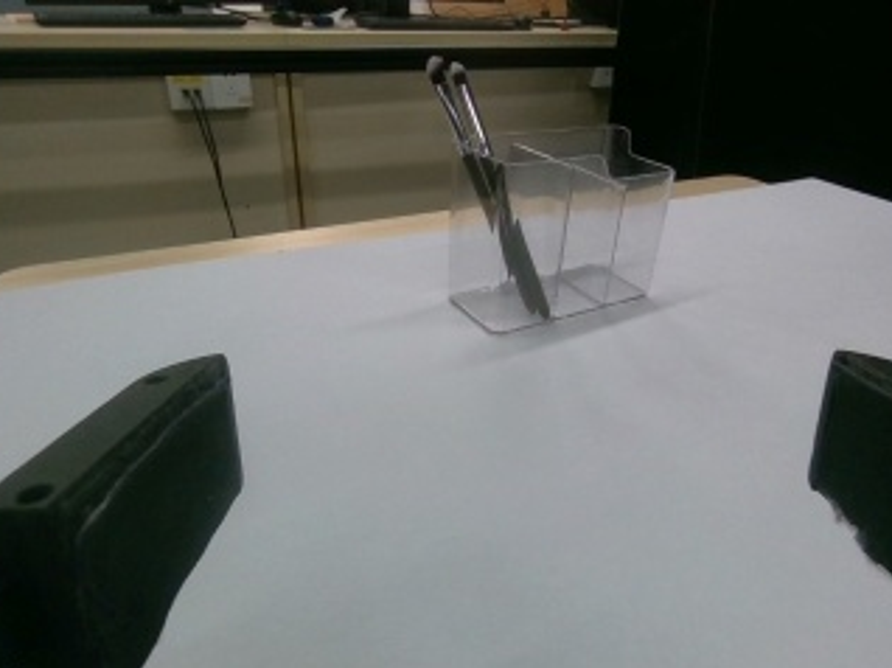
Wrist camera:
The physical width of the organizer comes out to 13.1 centimeters.
